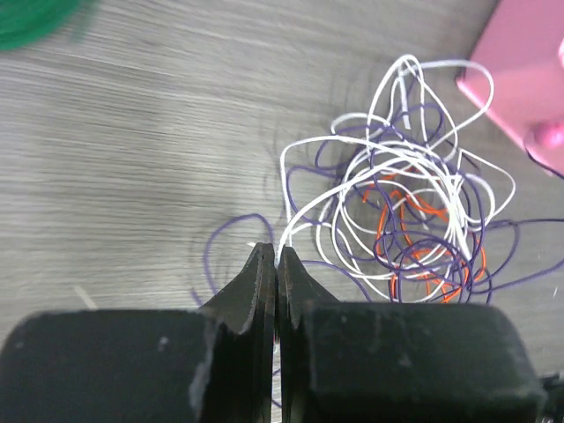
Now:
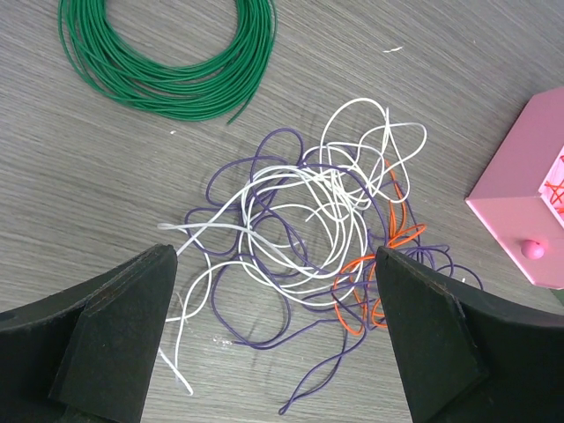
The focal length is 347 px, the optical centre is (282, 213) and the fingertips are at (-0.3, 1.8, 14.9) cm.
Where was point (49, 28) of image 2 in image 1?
out of view
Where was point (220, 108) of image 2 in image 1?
[35, 27]
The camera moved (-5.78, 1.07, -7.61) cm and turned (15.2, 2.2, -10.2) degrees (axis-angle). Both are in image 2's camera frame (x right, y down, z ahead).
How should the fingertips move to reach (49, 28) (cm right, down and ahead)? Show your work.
Match in image 1: out of view, so can't triangulate
Depth by eye ≈ 21.5 cm
Right of the camera ≈ -14.6 cm
Down from the camera ≈ -11.6 cm
From the fingertips = (right, down, depth) − fingertips = (-14.6, -11.6, 21.5) − (-0.3, 1.8, 14.9) = (-14.3, -13.4, 6.6) cm
Between the fingers? no
